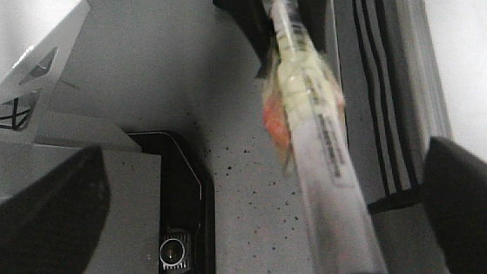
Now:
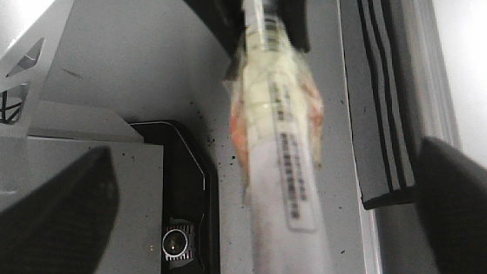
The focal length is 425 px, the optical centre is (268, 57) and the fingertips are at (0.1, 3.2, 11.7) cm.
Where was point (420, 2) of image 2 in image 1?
[415, 15]
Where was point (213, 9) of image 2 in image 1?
[251, 17]
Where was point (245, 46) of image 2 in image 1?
[277, 48]
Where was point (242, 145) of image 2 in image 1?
[280, 128]
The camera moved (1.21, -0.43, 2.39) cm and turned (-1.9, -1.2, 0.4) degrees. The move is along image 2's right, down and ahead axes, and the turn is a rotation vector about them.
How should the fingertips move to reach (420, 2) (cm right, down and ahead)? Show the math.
Match in image 1: (415, 15)
Lens distortion: small
Without the rotation = (415, 15) rotated by (1.9, 1.2, -0.4) degrees = (425, -1)
Disparity in x = 425 - 420 = 5 px, too small to triangulate
Estimated depth ≈ 26.6 cm
Right of the camera = (x - centre x) × depth / focal length = (420 - 268) × 26.6 / 425 = 9.5 cm
Down from the camera = (y - centre y) × depth / focal length = (2 - 57) × 26.6 / 425 = -3.4 cm
From the fingertips = (right, down, depth) - fingertips = (9.5, -3.4, 26.6) - (0.1, 3.2, 11.7) = (9.4, -6.6, 14.9) cm
Between the fingers? no
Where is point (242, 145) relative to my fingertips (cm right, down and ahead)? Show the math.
Match in image 1: (280, 128)
Lens distortion: small
Without the rotation = (280, 128) rotated by (1.9, 1.2, -0.4) degrees = (289, 114)
Disparity in x = 289 - 242 = 47 px
Pixels from centre = 289 - 268 = 21 px
Depth = (focal length × move right - pixels from centre × move ahead) / disparity = (425 × 1.21 - 21 × 2.39) / 47 = (514.25 - 50.19) / 47 = 464.06 / 47 = 9.9 cm
Right of the camera = (x - centre x) × depth / focal length = (242 - 268) × 9.9 / 425 = -0.6 cm
Down from the camera = (y - centre y) × depth / focal length = (145 - 57) × 9.9 / 425 = 2.0 cm
From the fingertips = (right, down, depth) - fingertips = (-0.6, 2.0, 9.9) - (0.1, 3.2, 11.7) = (-0.7, -1.2, -1.8) cm
Between the fingers? maybe
